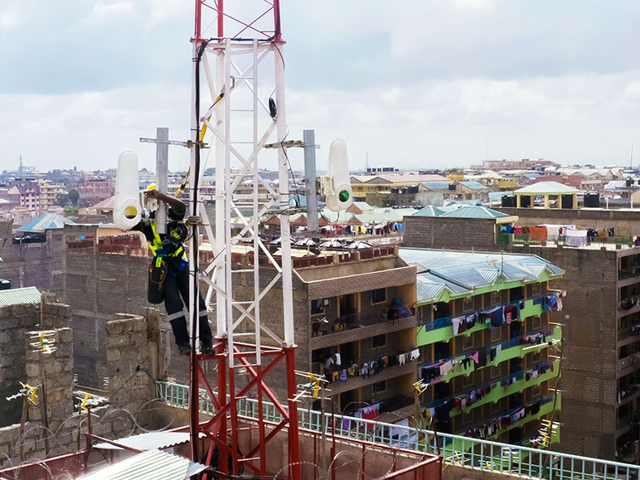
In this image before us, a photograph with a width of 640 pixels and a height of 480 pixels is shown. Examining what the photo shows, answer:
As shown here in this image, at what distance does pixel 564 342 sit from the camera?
53.1m

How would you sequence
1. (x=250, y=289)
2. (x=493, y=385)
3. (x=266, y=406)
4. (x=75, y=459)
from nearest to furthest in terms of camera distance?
(x=75, y=459) → (x=266, y=406) → (x=250, y=289) → (x=493, y=385)

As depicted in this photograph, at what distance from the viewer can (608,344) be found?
2041 inches

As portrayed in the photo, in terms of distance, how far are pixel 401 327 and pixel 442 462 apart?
2447 cm

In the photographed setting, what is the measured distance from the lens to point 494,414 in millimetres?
46204

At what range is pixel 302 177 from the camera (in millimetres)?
15876

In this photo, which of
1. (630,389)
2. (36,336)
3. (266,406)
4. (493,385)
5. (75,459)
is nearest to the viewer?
(75,459)

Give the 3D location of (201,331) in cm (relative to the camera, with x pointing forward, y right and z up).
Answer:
(1562, -194, -148)

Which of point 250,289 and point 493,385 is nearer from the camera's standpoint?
point 250,289

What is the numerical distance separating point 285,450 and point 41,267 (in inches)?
2334

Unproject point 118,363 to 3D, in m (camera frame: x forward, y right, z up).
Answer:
(23.27, -4.87, -2.99)

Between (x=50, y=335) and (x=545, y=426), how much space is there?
3022cm

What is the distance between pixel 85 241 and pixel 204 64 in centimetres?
4556

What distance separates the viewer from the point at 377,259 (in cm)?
4159

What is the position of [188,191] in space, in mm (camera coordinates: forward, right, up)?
(16254, -2225, 828)

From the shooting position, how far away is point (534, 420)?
159ft

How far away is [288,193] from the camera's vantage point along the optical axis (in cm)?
1560

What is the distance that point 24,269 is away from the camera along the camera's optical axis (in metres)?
71.9

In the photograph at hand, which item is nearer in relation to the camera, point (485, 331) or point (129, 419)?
point (129, 419)

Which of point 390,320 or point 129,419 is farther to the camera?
point 390,320

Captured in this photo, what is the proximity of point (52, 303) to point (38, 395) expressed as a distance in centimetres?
736

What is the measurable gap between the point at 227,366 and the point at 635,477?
36.4m

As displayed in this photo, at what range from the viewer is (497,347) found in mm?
45454
